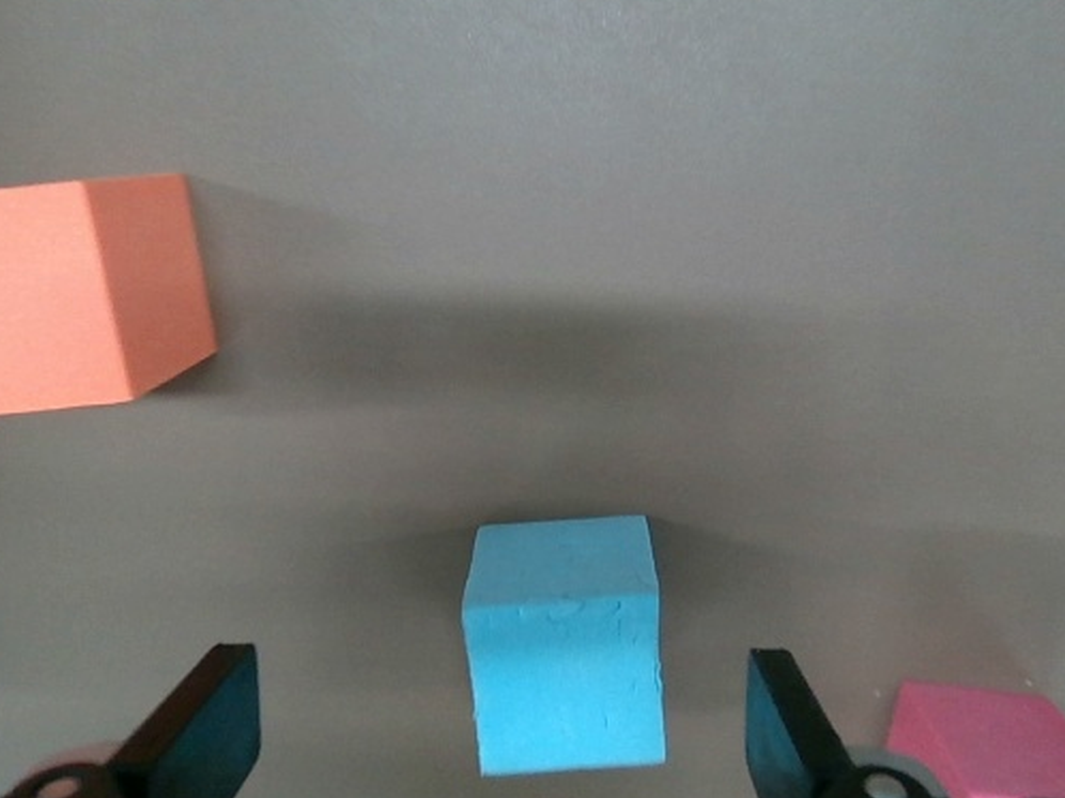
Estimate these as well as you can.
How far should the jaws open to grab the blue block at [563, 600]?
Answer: 57 millimeters
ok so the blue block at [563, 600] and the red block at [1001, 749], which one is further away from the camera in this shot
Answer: the red block
